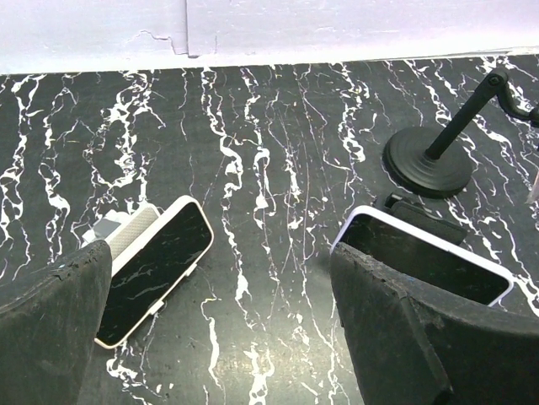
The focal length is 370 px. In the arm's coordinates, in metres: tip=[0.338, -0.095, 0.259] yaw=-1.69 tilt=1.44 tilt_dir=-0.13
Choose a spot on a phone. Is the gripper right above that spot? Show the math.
Phone: pixel (414, 252)
Where the gripper would land: (210, 356)
Error right in the picture ≈ 0.189 m
Error up in the picture ≈ 0.079 m
Picture right, in the arm's axes = (cos(yaw), sin(yaw)) = (cos(-1.69), sin(-1.69)) = (-0.119, -0.993)
Picture up, in the arm's axes = (-sin(yaw), cos(yaw)) = (0.993, -0.119)
Move = error right × picture right + error up × picture up = 0.189 × (-0.119, -0.993) + 0.079 × (0.993, -0.119) = (0.056, -0.197) m
Goal = tip + move = (0.338, -0.095) + (0.056, -0.197) = (0.394, -0.292) m
Distance to move = √(0.056² + (-0.197)²) = 0.205 m
Lined up (within 0.02 m)? 0.205 ≥ 0.02, so no
